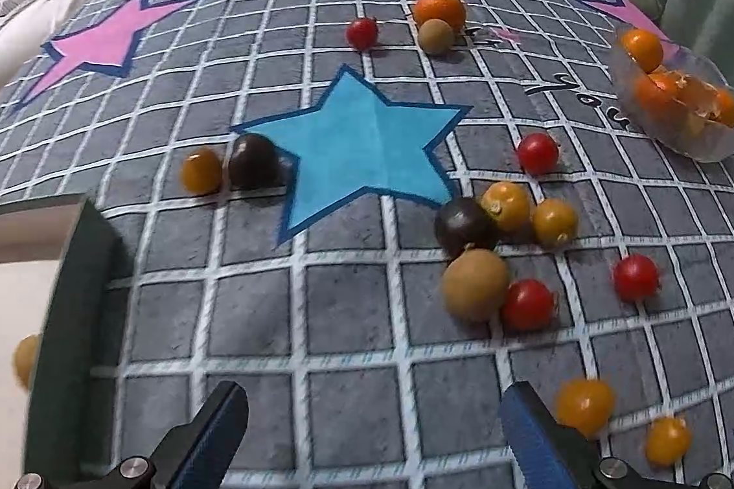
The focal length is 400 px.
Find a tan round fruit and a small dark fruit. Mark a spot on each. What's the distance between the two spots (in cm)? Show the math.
Tan round fruit: at (475, 283), depth ≈ 14.1 cm
Small dark fruit: at (465, 225), depth ≈ 15.5 cm
Difference in the image plane ≈ 2.3 cm
Depth difference = 15.5 − 14.1 = 1.4 cm
Total distance = √(difference in the image plane² + depth difference²) = √(2.3² + 1.4²) = 2.7 cm
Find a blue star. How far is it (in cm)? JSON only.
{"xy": [357, 142], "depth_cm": 20.0}
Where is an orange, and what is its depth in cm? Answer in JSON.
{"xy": [436, 5], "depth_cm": 23.2}
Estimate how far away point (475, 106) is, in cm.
21.8
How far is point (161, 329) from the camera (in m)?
0.150
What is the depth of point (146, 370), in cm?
14.1
